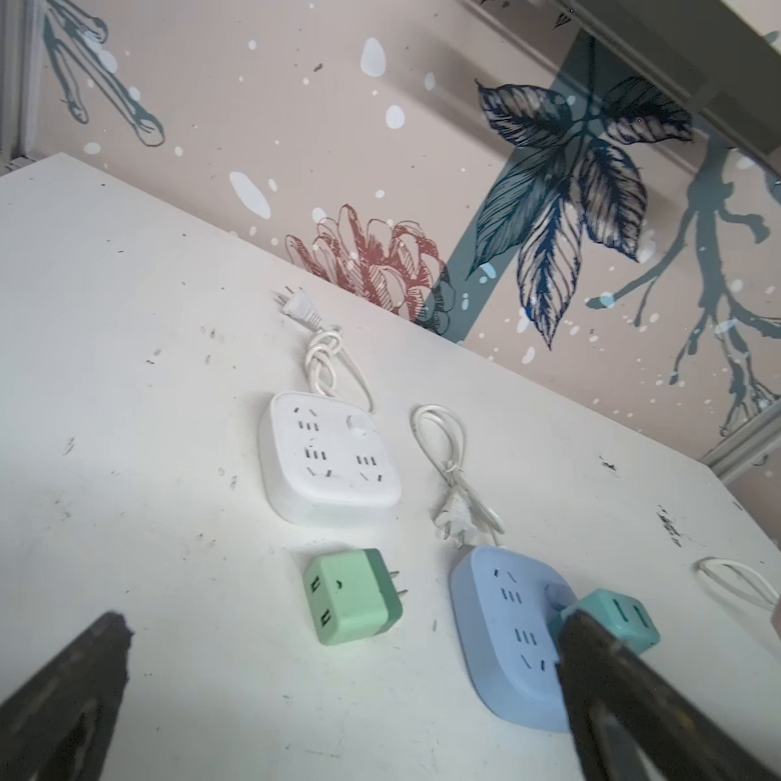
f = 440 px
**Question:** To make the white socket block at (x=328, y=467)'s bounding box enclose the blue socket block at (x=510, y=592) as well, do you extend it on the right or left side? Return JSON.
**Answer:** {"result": "right"}

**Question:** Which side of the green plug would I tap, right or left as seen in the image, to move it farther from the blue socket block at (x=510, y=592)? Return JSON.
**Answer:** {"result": "right"}

